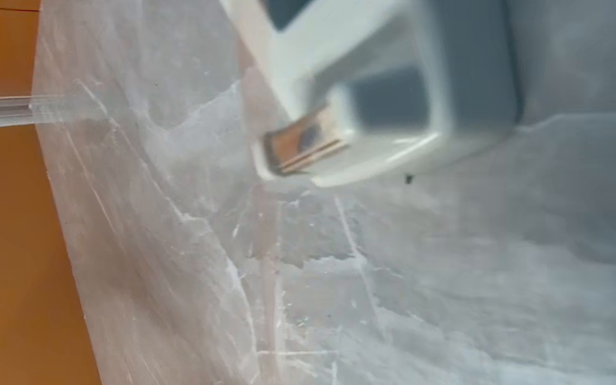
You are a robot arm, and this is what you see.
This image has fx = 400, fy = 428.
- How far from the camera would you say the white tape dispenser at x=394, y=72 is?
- 87 millimetres
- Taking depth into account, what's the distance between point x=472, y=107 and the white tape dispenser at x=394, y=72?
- 18 millimetres
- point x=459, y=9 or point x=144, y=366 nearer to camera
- point x=459, y=9
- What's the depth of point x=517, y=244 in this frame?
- 104 millimetres
